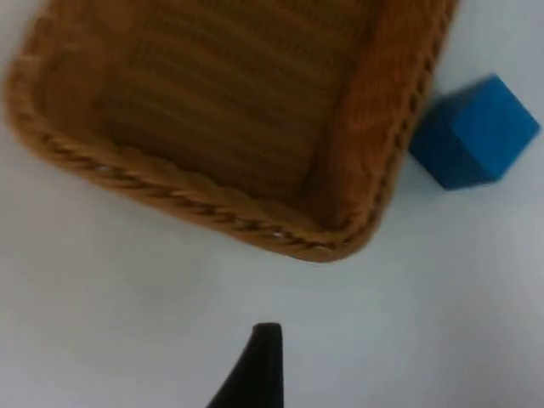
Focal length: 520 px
distance camera to the spot at (184, 349): 11.6 inches
direct distance the spot at (184, 349)–the spot at (421, 294): 6.1 inches
proximity winner the spot at (12, 66) vs the spot at (175, 288): The spot at (12, 66)
